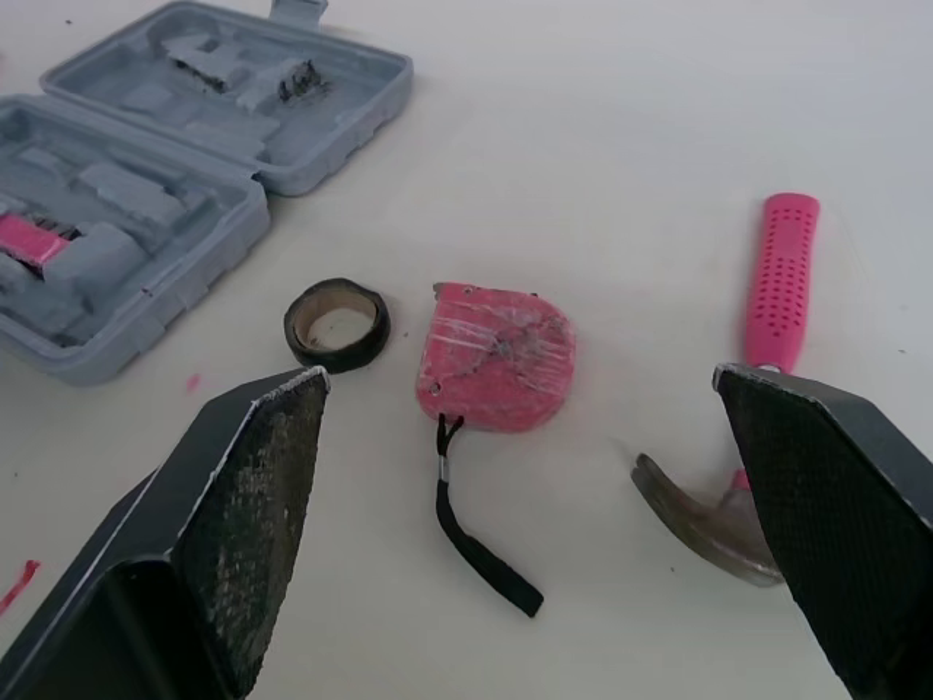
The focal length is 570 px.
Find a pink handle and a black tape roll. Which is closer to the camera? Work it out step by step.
Pink handle: pixel (776, 324), depth ≈ 21.8 cm
Black tape roll: pixel (331, 295), depth ≈ 24.3 cm
Comparison: 21.8 < 24.3
Closer: pink handle
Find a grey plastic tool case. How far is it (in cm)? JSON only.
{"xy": [147, 146], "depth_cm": 29.2}
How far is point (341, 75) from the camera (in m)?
0.352
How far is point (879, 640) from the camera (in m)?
0.063
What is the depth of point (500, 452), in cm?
21.0
